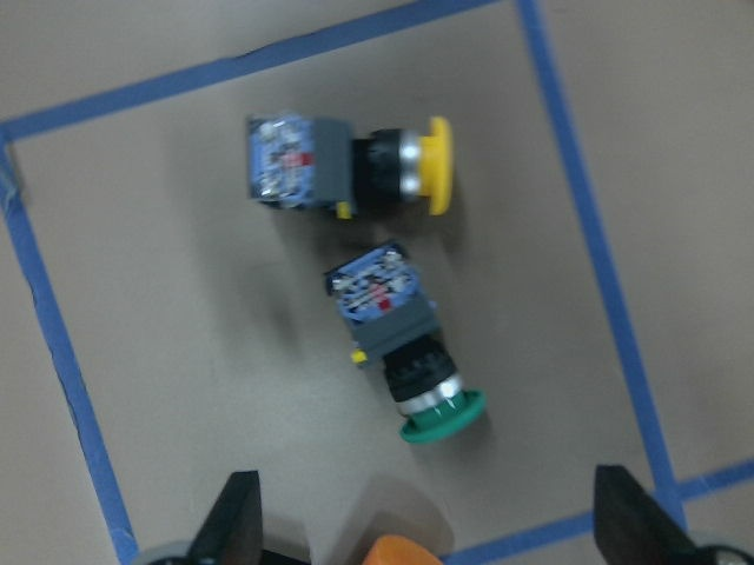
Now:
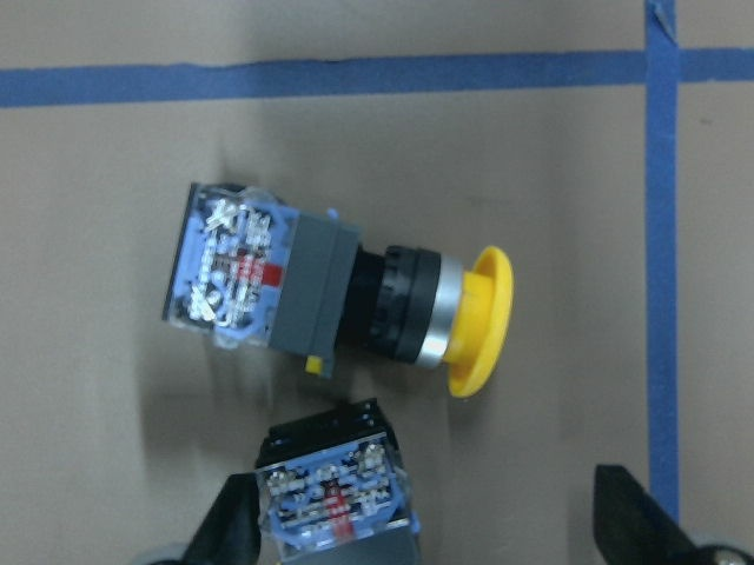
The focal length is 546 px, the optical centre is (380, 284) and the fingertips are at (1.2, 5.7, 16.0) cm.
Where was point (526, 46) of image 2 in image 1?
out of view
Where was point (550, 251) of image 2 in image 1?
[478, 118]
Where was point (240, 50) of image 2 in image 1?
[250, 41]
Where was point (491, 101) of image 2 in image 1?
[414, 34]
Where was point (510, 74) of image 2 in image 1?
[422, 14]
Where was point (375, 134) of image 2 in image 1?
[347, 71]
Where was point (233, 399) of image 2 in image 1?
[303, 259]
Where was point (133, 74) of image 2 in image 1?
[193, 74]
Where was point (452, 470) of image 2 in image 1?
[455, 283]
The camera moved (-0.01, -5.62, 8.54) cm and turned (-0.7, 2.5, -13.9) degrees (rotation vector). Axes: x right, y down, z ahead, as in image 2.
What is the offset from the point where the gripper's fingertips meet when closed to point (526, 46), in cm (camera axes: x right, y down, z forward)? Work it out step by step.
Same point in image 1: out of view, so can't triangulate
Estimated depth ≈ 15.8 cm
Right of the camera = (x − centre x) × depth ÷ focal length = (526 − 380) × 15.8 ÷ 546 = 4.2 cm
Down from the camera = (y − centre y) × depth ÷ focal length = (46 − 284) × 15.8 ÷ 546 = -6.9 cm
From the fingertips = (right, down, depth) − fingertips = (4.2, -6.9, 15.8) − (1.2, 5.7, 16.0) = (3.0, -12.6, -0.2) cm
Between the fingers? no
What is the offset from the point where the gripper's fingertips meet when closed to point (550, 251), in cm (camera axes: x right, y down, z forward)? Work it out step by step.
Same point in image 1: (478, 118)
Lens distortion: small
With the camera's turn undone = (478, 118) rotated by (0.7, -2.5, 13.9) degrees = (492, 138)
Disparity in y = 138 − 251 = -113 px
Pixels from centre = 138 − 284 = -146 px
Depth = (focal length × move down − pixels from centre × move ahead) ÷ disparity = (546 × (-5.62) − (-146) × 8.54) ÷ (-113) = (-3068.52 − (-1246.84)) ÷ (-113) = -1821.68 ÷ (-113) = 16.1 cm
Right of the camera = (x − centre x) × depth ÷ focal length = (550 − 380) × 16.1 ÷ 546 = 5.0 cm
Down from the camera = (y − centre y) × depth ÷ focal length = (251 − 284) × 16.1 ÷ 546 = -1.0 cm
From the fingertips = (right, down, depth) − fingertips = (5.0, -1.0, 16.1) − (1.2, 5.7, 16.0) = (3.8, -6.7, 0.1) cm
Between the fingers? no
